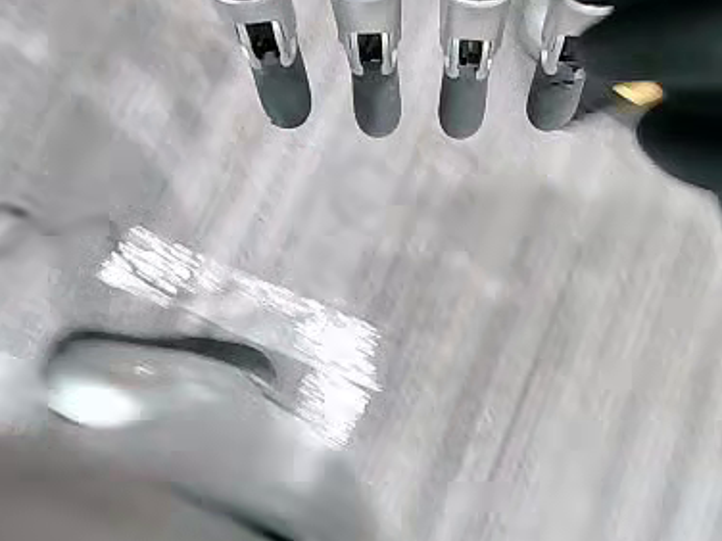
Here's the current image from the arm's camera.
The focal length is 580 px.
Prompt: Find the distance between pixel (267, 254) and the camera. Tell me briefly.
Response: Roughly 54.4 centimetres from the viewpoint.

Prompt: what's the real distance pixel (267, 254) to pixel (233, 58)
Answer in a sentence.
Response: My estimate is 18.2 centimetres.

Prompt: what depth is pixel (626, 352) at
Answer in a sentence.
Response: I'd estimate 60.0 centimetres.

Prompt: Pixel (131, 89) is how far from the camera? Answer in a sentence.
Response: It's roughly 52.3 centimetres from the lens.

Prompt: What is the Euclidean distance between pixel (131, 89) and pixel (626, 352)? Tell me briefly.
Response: Straight line: 54.9 centimetres.

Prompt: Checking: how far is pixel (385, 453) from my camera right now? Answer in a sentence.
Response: I'd estimate 56.7 centimetres.

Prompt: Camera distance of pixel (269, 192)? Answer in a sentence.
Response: The camera is 54.2 centimetres from pixel (269, 192).

